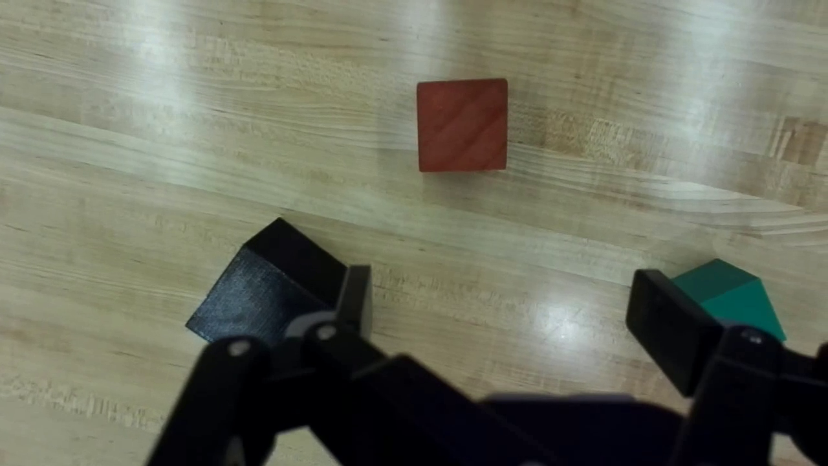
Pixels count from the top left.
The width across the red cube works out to 1.9 in.
